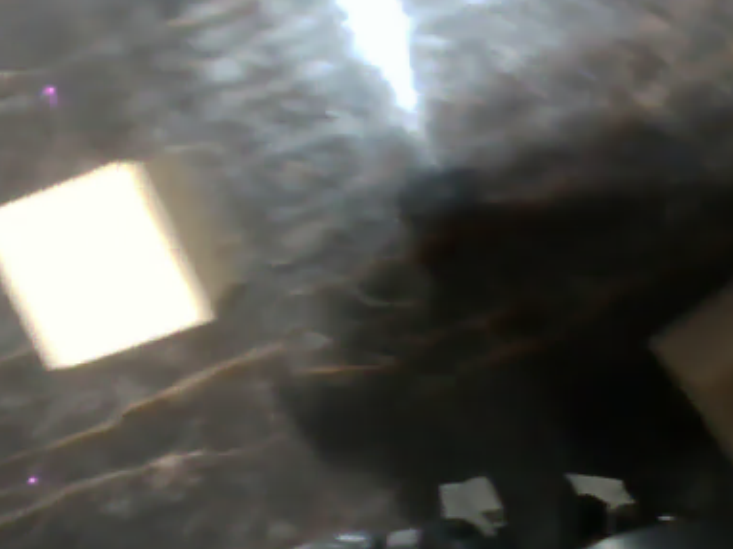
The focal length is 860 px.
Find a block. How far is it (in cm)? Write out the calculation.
Location: (110, 257)
Edges: (79, 177), (142, 343)
Span in the image = sqrt((142 - 79)^2 + (343 - 177)^2) = 178 px
True span ≈ 5.2 cm
Depth = focal length * true span / span in the image = 860 * 5.2 / 178 = 25.1 cm
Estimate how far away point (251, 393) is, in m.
0.32
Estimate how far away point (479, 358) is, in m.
0.31
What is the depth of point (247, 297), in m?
0.31
